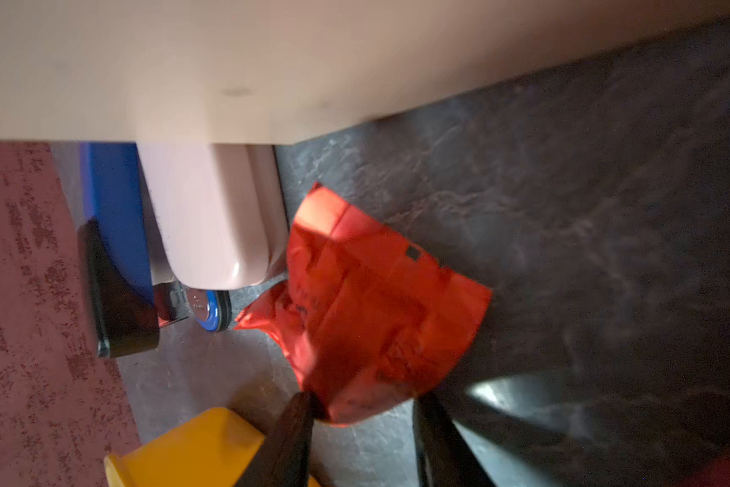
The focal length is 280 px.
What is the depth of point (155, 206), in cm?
13.5
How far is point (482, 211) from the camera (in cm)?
7.6
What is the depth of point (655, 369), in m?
0.062
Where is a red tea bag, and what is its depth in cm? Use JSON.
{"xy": [366, 305], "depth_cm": 7.8}
